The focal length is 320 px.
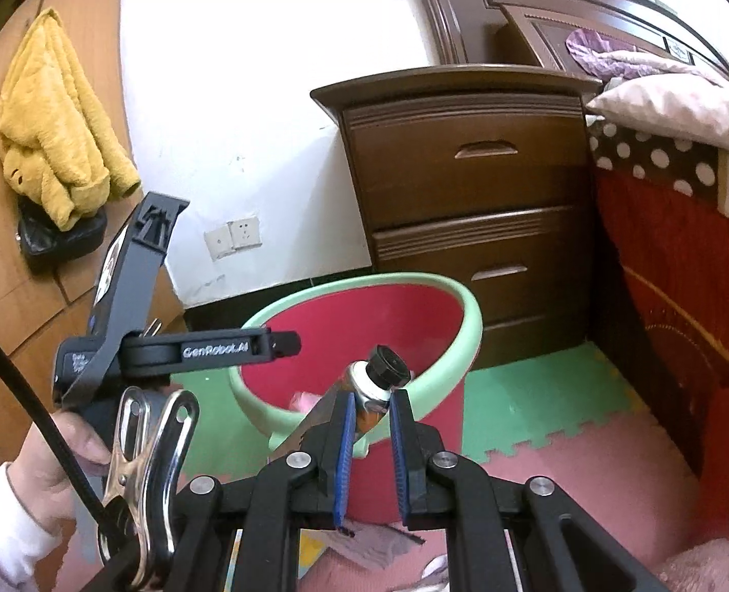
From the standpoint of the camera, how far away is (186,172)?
76.3 cm

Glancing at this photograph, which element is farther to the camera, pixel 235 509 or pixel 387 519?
pixel 387 519

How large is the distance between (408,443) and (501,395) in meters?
0.476

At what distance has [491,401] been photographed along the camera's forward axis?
47.9cm

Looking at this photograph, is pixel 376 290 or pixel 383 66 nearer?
pixel 376 290

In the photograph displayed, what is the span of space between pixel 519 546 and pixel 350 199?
808 millimetres

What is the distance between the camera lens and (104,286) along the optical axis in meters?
0.118

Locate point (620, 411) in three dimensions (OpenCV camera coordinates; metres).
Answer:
(0.417, 0.180, 0.361)

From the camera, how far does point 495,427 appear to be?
42.7 cm

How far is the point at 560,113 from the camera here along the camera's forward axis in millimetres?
363

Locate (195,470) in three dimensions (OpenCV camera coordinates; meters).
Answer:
(-0.316, 0.315, 0.456)

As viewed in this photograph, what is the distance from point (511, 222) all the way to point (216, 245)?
77.8 centimetres

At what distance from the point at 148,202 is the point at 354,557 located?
0.346 m

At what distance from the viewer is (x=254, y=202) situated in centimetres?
80.1

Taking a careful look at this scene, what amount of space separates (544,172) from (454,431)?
40.2cm

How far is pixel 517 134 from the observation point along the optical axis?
384 mm

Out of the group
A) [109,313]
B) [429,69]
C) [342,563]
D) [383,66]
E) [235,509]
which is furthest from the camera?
[383,66]

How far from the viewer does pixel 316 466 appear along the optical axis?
0.074 m

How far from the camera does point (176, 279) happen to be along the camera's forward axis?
2.947 feet

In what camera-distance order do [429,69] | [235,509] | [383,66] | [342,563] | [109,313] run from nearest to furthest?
[235,509] → [109,313] → [342,563] → [429,69] → [383,66]

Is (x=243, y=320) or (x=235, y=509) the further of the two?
(x=243, y=320)

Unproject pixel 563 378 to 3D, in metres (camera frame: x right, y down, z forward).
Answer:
(0.361, 0.144, 0.474)

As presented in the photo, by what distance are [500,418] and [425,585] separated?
0.289m
